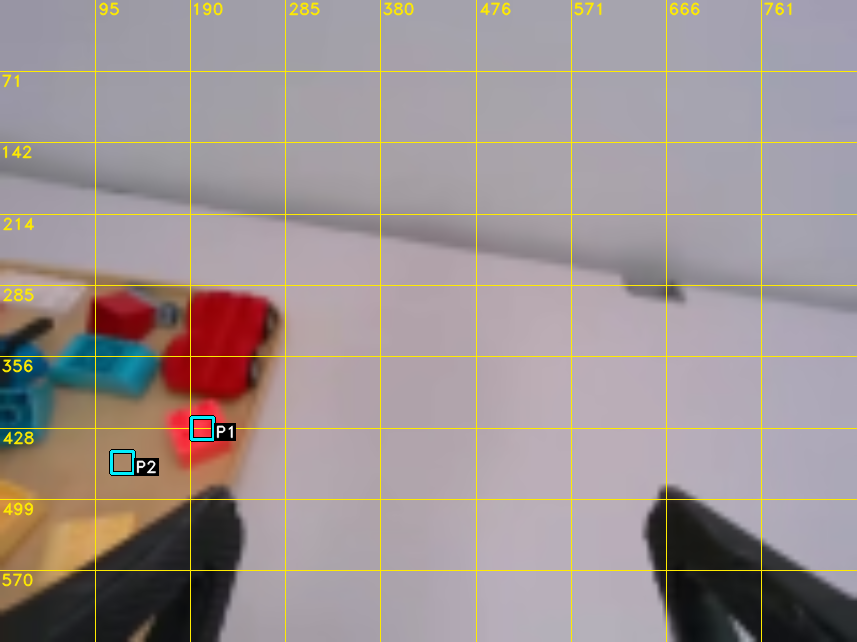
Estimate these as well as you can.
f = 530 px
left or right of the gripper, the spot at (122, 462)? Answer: For the spot at (122, 462), it's left.
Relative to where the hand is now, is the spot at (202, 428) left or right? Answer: It's left for the spot at (202, 428).
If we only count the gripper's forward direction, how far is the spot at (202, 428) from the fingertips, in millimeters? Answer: About 200 mm.
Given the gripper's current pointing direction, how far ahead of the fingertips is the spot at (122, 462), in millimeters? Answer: Estimated 187 mm.
